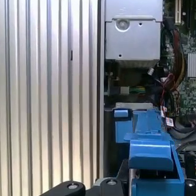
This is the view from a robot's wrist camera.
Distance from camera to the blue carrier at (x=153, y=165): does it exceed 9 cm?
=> Yes.
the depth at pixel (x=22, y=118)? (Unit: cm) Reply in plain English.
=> In this image, the depth of pixel (x=22, y=118) is roughly 44.5 cm.
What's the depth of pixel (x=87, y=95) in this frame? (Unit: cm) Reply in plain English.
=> The depth of pixel (x=87, y=95) is 43.2 cm.
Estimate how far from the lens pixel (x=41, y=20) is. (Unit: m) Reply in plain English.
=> The depth of pixel (x=41, y=20) is 0.438 m.
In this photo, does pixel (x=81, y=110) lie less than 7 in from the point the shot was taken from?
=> No.
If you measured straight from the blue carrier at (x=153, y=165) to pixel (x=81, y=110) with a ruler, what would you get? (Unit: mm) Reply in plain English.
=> The 3D distance between the blue carrier at (x=153, y=165) and pixel (x=81, y=110) comes to 332 mm.
